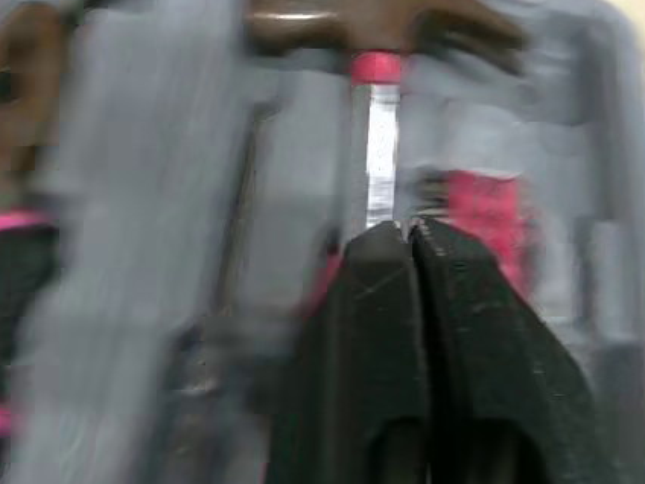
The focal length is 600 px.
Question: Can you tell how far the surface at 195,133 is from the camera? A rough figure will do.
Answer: Approx. 6 in.

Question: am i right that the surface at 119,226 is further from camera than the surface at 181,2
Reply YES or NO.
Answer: NO.

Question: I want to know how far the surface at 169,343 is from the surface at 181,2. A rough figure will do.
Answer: Approx. 4 in.

